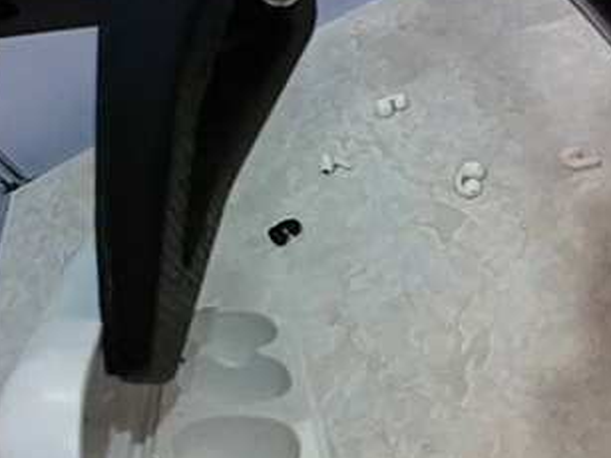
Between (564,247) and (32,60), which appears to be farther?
(32,60)

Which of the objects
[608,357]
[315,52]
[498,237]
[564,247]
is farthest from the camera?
[315,52]

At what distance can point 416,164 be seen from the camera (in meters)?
0.551

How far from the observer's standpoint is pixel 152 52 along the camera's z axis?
0.071 metres

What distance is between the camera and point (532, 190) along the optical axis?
0.484 meters

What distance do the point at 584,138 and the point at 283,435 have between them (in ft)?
1.526

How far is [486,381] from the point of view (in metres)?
0.415

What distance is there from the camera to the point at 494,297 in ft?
1.467

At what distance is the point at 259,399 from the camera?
92mm

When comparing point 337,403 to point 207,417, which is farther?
point 337,403

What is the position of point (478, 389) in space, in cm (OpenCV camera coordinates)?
(11.1, 10.2, 41.5)

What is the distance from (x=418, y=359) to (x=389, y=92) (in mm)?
275

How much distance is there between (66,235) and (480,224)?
461mm

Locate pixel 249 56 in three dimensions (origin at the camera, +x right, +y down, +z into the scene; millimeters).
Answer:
(-9, -29, 113)

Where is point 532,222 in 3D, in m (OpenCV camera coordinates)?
(0.162, -0.004, 0.467)

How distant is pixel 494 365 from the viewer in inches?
16.49

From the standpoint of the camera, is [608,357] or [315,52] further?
[315,52]

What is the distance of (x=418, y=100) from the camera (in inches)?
23.42

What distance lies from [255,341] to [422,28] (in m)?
0.604

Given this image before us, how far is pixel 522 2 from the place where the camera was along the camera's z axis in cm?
60.8

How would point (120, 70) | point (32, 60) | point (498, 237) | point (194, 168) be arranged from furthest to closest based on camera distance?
point (32, 60), point (498, 237), point (194, 168), point (120, 70)

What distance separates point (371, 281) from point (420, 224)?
59 millimetres

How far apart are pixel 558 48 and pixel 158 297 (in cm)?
55.7
